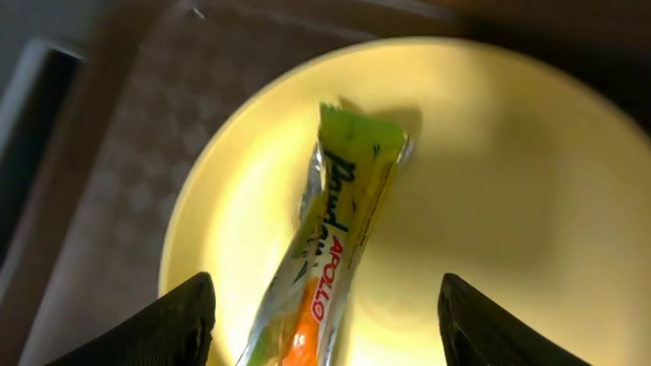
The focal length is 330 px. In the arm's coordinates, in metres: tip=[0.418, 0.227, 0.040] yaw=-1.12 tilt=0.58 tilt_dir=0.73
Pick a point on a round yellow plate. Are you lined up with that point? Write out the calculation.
Round yellow plate: at (509, 183)
Spot straight below the gripper: (333, 288)
Gap right in the image ≈ 0.067 m
Gap up in the image ≈ 0.039 m
Image right, in the arm's axes = (cos(yaw), sin(yaw)) = (cos(-1.12), sin(-1.12)) = (0.436, -0.900)
Image up, in the arm's axes = (-sin(yaw), cos(yaw)) = (0.900, 0.436)
Move = gap right · image right + gap up · image up = 0.067 · (0.436, -0.900) + 0.039 · (0.900, 0.436) = (0.064, -0.043) m
Goal = tip + move = (0.418, 0.227) + (0.064, -0.043) = (0.482, 0.184) m
Distance to move = √(0.064² + (-0.043)²) = 0.077 m
Lined up (within 0.02 m)? 0.077 ≥ 0.02, so no
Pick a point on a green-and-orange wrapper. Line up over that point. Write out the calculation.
Green-and-orange wrapper: at (341, 224)
Spot straight below the gripper: (333, 288)
Gap right in the image ≈ 0.003 m
Gap up in the image ≈ 0.023 m
Image right, in the arm's axes = (cos(yaw), sin(yaw)) = (cos(-1.12), sin(-1.12)) = (0.436, -0.900)
Image up, in the arm's axes = (-sin(yaw), cos(yaw)) = (0.900, 0.436)
Move = gap right · image right + gap up · image up = 0.003 · (0.436, -0.900) + 0.023 · (0.900, 0.436) = (0.022, 0.007) m
Goal = tip + move = (0.418, 0.227) + (0.022, 0.007) = (0.440, 0.234) m
Distance to move = √(0.022² + 0.007²) = 0.023 m
Lined up before the move (within 0.02 m)? 0.023 ≥ 0.02, so no
